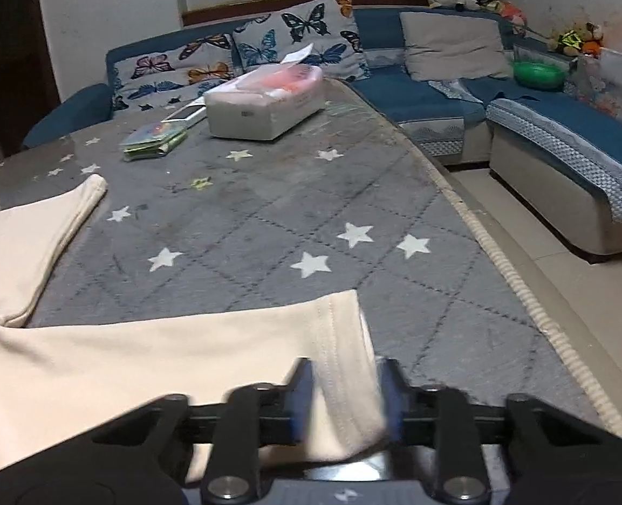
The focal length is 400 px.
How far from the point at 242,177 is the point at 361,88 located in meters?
1.613

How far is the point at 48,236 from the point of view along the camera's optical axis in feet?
0.953

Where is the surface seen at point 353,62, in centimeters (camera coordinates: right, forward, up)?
(19.8, 186.1, 96.5)

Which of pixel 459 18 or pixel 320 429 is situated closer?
pixel 320 429

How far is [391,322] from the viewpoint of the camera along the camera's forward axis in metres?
0.197

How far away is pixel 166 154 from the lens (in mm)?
412

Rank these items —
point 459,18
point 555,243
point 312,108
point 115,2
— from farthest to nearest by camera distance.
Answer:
1. point 459,18
2. point 115,2
3. point 555,243
4. point 312,108

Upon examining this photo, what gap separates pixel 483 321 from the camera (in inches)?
7.44

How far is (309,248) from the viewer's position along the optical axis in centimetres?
25.1

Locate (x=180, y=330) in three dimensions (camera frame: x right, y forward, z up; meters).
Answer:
(-0.062, 0.180, -0.036)

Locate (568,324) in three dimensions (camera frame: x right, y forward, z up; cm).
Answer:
(13.7, 17.9, -3.7)

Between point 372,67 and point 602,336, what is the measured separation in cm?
170.8

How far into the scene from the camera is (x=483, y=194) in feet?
5.020

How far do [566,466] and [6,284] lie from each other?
34.4cm

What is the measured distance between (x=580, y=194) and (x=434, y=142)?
65.1 centimetres

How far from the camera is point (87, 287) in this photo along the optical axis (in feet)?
0.799

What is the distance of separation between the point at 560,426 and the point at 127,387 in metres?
0.160

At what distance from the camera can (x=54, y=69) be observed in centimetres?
177.4

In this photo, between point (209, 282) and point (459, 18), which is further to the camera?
point (459, 18)

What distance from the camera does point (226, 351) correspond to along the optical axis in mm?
167

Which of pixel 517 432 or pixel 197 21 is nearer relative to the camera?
pixel 517 432

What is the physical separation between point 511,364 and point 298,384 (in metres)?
0.116

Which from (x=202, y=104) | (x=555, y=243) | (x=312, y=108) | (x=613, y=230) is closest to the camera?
(x=312, y=108)
